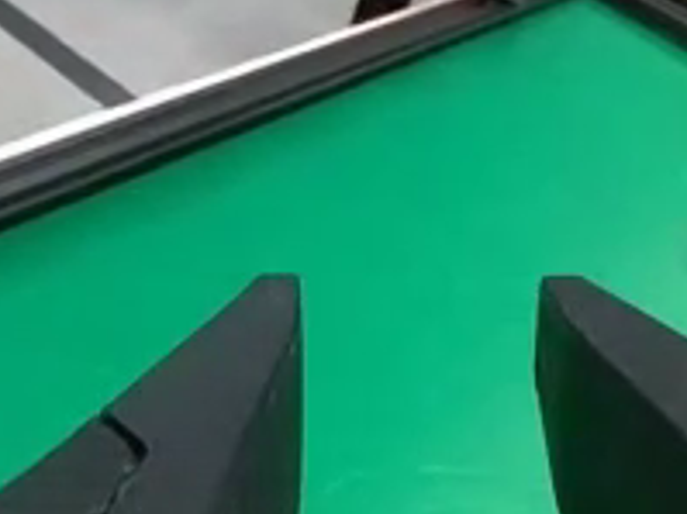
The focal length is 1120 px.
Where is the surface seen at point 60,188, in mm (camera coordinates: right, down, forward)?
(-113, -28, 445)

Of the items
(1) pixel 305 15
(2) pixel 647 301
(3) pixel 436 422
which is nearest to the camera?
(3) pixel 436 422

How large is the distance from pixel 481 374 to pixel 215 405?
37.3 cm

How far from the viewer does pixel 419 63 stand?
615 mm

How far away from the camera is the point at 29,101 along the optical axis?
185.9 cm

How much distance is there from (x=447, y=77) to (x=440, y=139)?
0.215 ft

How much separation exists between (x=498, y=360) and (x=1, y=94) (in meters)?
1.574

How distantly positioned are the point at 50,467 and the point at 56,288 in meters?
0.354

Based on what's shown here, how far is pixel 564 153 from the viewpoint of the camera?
0.588m

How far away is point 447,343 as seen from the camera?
1.483ft

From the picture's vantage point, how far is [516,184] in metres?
0.552

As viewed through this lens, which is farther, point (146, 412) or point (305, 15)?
point (305, 15)

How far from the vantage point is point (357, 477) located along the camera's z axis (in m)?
0.388

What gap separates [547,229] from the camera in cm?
53.1

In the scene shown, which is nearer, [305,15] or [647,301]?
[647,301]

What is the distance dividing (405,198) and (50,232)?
0.167 meters

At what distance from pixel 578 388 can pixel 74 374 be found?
1.027 feet

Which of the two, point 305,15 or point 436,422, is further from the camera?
point 305,15

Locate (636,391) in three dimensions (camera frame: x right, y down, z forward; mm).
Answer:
(21, 9, 82)

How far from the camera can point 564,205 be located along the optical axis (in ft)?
1.807

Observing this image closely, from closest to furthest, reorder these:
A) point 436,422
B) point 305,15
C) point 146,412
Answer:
point 146,412
point 436,422
point 305,15

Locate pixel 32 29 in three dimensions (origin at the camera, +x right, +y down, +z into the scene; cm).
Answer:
(-57.6, -42.2, 202.5)

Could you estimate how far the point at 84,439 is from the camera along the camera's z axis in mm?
73
